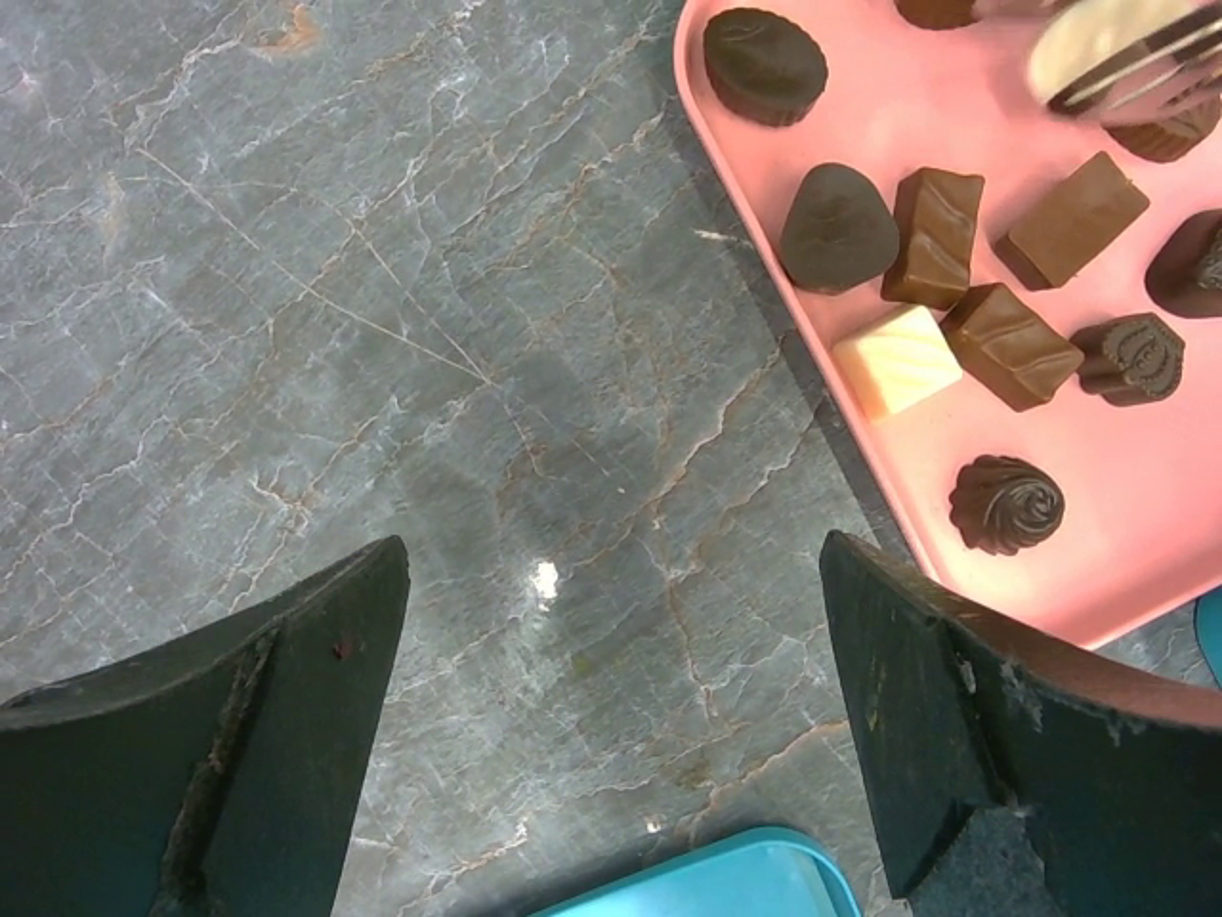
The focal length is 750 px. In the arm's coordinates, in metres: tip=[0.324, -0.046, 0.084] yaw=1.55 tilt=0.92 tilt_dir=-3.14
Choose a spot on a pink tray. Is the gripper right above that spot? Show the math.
Pink tray: pixel (913, 96)
Where the gripper would land: (625, 534)
Gap right in the picture ≈ 0.085 m
Gap up in the picture ≈ 0.128 m
Picture right, in the arm's axes = (cos(yaw), sin(yaw)) = (cos(1.55), sin(1.55)) = (0.021, 1.000)
Picture up, in the arm's axes = (-sin(yaw), cos(yaw)) = (-1.000, 0.021)
Move = gap right × picture right + gap up × picture up = 0.085 × (0.021, 1.000) + 0.128 × (-1.000, 0.021) = (-0.126, 0.088) m
Target = tip + move = (0.324, -0.046) + (-0.126, 0.088) = (0.198, 0.042) m
Distance to move = √((-0.126)² + 0.088²) = 0.154 m
Lined up (within 0.02 m)? 0.154 ≥ 0.02, so no
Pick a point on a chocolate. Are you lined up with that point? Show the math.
Chocolate: pixel (936, 201)
Where the gripper would land: (625, 534)
Gap right in the picture ≈ 0.086 m
Gap up in the picture ≈ 0.091 m
Picture right, in the arm's axes = (cos(yaw), sin(yaw)) = (cos(1.55), sin(1.55)) = (0.021, 1.000)
Picture up, in the arm's axes = (-sin(yaw), cos(yaw)) = (-1.000, 0.021)
Move = gap right × picture right + gap up × picture up = 0.086 × (0.021, 1.000) + 0.091 × (-1.000, 0.021) = (-0.089, 0.088) m
Target = tip + move = (0.324, -0.046) + (-0.089, 0.088) = (0.235, 0.042) m
Distance to move = √((-0.089)² + 0.088²) = 0.125 m
Lined up (within 0.02 m)? 0.125 ≥ 0.02, so no
